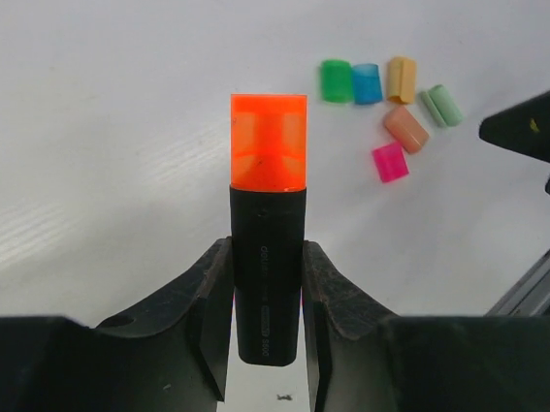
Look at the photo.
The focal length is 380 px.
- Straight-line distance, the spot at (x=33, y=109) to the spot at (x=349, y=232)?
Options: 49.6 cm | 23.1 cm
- 23.1 cm
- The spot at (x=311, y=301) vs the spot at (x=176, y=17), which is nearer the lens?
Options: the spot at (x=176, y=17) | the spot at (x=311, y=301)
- the spot at (x=311, y=301)
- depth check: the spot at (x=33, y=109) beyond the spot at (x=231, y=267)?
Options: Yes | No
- Yes
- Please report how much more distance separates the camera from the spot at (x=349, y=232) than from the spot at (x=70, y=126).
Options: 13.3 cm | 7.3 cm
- 7.3 cm
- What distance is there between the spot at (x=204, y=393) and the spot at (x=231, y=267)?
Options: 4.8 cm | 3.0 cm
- 4.8 cm
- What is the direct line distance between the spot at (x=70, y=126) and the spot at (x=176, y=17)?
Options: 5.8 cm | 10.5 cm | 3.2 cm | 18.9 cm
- 10.5 cm
